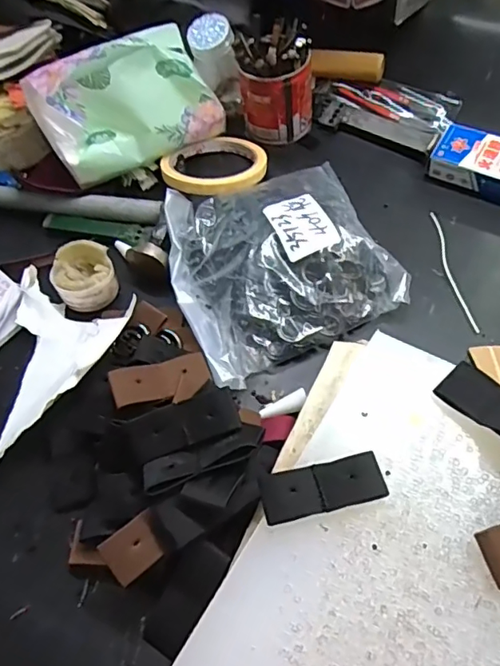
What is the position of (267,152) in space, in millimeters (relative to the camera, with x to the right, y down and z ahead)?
(17, -169, 493)

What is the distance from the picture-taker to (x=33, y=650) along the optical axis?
288 millimetres

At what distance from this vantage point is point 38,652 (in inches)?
11.28

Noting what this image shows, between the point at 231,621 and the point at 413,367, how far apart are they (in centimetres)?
16.7

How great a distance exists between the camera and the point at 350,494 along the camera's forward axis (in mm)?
267

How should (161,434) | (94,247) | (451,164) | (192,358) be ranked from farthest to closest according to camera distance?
(451,164), (94,247), (192,358), (161,434)

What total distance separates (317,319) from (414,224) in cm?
12.8

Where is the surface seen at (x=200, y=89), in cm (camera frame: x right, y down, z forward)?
(-4.3, -21.2, 45.8)

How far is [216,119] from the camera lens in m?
0.482

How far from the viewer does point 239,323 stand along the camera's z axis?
0.362 meters

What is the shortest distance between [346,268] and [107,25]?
1.123 feet

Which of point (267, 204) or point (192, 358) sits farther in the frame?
point (267, 204)

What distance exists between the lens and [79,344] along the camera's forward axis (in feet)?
1.303

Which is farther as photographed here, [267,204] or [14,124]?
[14,124]

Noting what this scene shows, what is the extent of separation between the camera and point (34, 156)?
0.516 metres

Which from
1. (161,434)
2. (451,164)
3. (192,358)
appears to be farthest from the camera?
(451,164)

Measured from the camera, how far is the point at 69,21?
49.0 centimetres

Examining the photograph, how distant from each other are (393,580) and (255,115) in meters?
0.392

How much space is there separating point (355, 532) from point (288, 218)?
0.221 metres

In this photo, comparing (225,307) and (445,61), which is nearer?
(225,307)

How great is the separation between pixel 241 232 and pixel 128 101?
0.500ft

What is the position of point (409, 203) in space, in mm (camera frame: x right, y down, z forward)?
(134, -109, 444)

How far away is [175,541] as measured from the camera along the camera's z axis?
0.269 m
